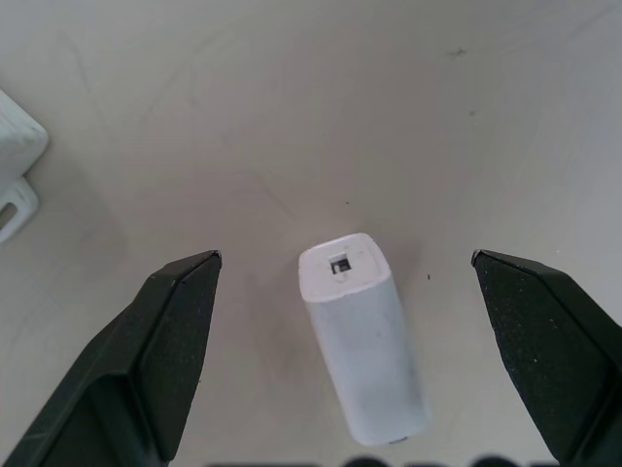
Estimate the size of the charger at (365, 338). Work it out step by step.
Real size ~ 5.9 cm
Edge pixels: (331, 240), (400, 439)
Apparent size = sqrt((400 - 331)**2 + (439 - 240)**2) = 211 px
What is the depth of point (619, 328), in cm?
6.5
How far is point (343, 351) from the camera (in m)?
0.097
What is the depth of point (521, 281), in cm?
8.1
